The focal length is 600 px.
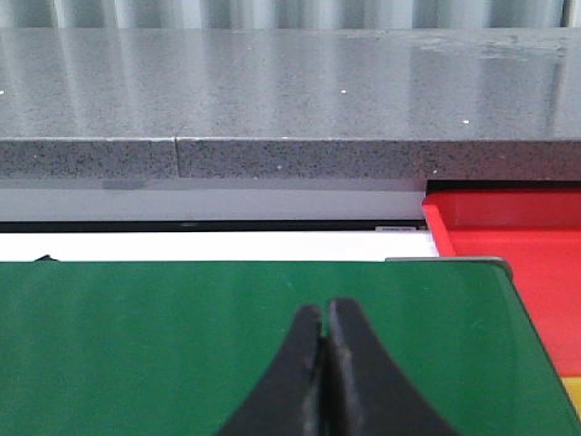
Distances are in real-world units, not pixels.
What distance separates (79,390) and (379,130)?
0.339m

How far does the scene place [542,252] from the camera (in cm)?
50.6

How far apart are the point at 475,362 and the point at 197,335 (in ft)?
0.460

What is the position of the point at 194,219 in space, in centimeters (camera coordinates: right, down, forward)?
(-9.1, 0.1, 58.3)

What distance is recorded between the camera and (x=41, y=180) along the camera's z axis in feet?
1.864

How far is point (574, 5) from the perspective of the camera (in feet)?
3.155

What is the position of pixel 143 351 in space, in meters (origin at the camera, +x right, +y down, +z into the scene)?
(-0.073, 0.066, 0.312)

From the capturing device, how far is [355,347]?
0.309ft

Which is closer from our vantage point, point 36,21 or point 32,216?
point 32,216

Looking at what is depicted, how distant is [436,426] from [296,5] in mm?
1025

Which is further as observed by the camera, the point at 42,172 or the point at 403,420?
the point at 42,172

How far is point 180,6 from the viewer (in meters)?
1.008

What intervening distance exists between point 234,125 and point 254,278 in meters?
0.228

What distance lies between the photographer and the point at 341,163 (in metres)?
0.525

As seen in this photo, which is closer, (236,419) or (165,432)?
(236,419)

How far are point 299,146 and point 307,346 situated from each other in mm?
434

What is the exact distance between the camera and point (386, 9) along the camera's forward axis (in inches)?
38.51

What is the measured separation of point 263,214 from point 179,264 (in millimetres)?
198

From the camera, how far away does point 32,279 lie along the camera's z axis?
1.234ft

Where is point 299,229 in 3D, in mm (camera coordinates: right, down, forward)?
(8, 10, 577)

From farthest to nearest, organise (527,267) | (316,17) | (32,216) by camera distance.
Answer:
(316,17), (32,216), (527,267)

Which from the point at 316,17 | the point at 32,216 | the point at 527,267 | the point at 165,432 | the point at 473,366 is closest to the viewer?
the point at 165,432

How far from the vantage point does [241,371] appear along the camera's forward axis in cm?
29.5
